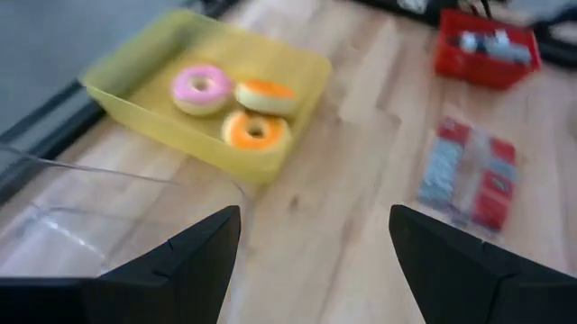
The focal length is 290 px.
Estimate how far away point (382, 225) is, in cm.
33.6
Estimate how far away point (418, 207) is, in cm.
35.3
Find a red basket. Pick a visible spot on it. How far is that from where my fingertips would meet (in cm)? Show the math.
Where the fingertips would meet: pixel (318, 215), depth ≈ 11.0 cm
Red basket: pixel (471, 67), depth ≈ 46.1 cm
Forward = object depth − fingertip depth = 46.1 − 11.0 = 35.1 cm
Right of the fingertips ≈ 27.8 cm
Down from the fingertips ≈ -17.5 cm
Total distance = √(forward² + right² + down²) = √(35.1² + 27.8² + (-17.5)²) = 48.1 cm
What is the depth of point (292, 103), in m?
0.36
